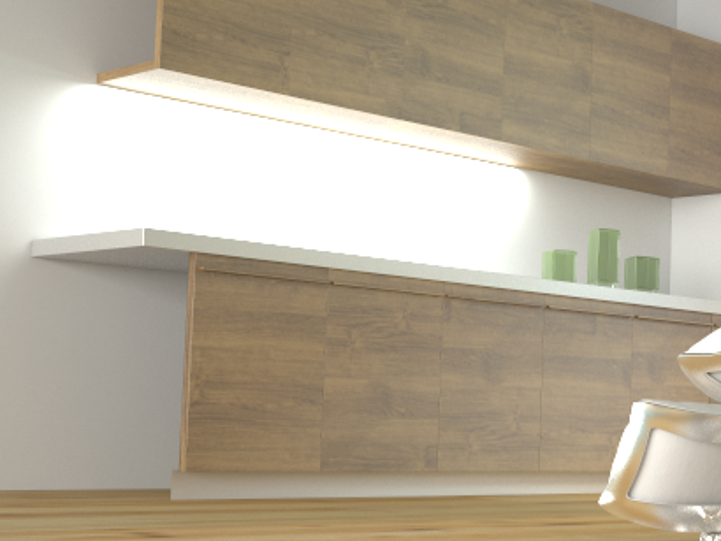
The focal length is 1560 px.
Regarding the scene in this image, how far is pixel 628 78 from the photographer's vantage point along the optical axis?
6521 mm

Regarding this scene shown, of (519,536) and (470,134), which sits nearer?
(519,536)

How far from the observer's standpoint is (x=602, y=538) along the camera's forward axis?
145 inches

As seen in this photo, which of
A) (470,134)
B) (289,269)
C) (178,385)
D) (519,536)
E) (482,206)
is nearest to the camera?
(519,536)

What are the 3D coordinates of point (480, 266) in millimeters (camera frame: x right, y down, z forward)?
(500, -18, 6438)

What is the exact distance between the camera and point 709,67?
6.89 meters

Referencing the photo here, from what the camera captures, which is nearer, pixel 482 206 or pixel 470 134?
pixel 470 134

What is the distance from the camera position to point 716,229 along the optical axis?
23.2 feet

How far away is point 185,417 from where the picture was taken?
15.5 ft

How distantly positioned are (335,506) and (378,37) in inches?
72.0

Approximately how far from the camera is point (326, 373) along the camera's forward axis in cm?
507

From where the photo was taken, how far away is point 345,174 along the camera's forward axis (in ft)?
19.6

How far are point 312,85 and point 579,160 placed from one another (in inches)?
56.5

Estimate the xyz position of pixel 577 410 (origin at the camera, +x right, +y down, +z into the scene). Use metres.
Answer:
(0.82, 0.53, 5.84)

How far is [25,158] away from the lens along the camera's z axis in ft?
16.8

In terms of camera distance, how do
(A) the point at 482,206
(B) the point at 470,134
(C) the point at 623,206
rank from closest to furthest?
(B) the point at 470,134
(A) the point at 482,206
(C) the point at 623,206

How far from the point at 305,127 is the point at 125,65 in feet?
2.55

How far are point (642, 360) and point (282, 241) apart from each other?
4.97 ft

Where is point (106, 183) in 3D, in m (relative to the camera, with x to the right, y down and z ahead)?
(-0.84, -0.29, 5.31)

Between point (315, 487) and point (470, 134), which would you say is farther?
point (470, 134)

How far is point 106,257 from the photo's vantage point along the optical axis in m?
5.03

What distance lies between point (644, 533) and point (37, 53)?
8.42ft

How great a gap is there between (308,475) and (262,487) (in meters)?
0.19
